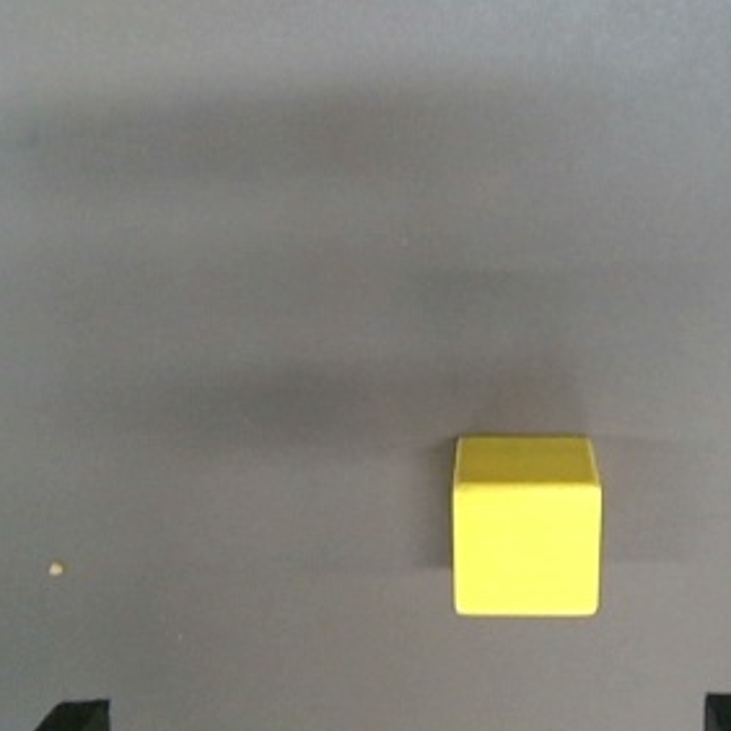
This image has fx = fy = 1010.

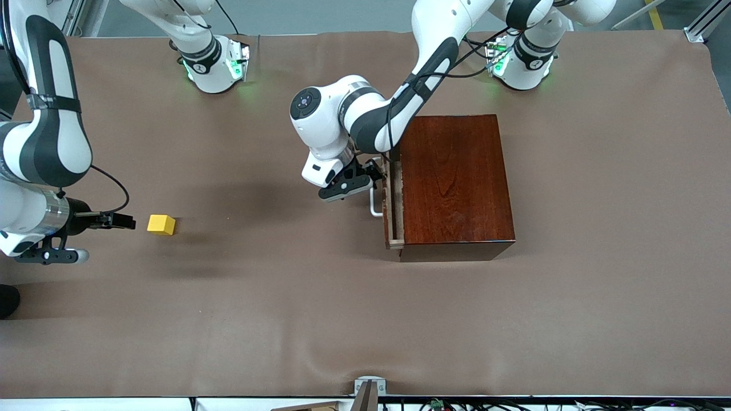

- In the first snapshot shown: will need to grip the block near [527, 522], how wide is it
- Roughly 51 millimetres.
